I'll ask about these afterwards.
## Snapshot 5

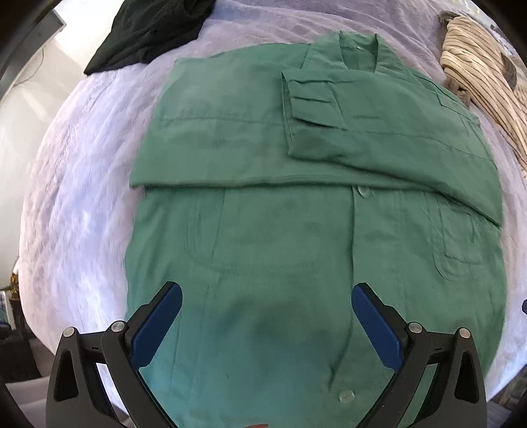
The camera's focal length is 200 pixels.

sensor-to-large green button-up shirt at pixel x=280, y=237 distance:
177 mm.
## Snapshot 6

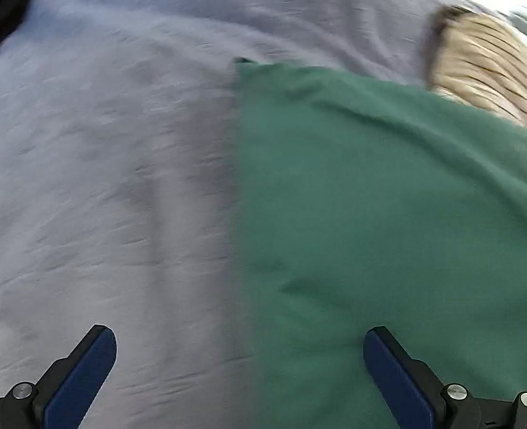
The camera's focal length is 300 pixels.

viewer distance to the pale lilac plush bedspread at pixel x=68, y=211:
140 mm.
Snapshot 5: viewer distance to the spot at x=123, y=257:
188 mm.
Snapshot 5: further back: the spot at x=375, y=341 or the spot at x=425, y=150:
The spot at x=425, y=150.
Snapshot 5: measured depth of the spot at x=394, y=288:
156 mm.
